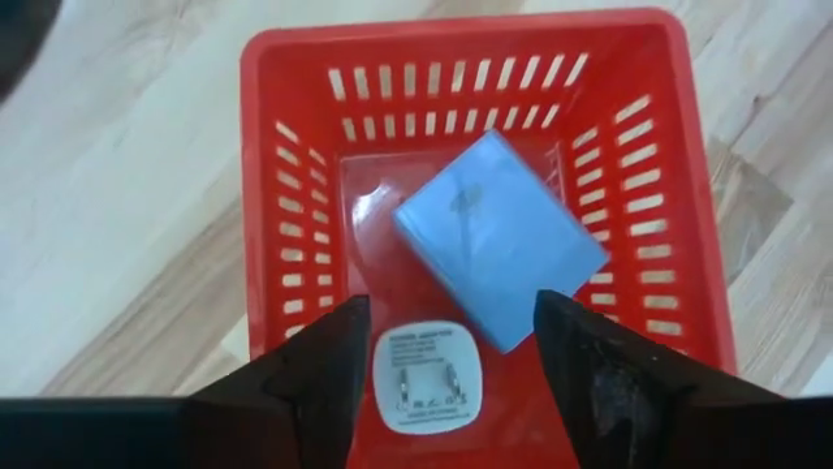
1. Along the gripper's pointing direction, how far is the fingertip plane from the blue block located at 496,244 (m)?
0.019
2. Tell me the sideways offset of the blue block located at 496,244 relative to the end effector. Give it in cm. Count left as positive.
-1.2
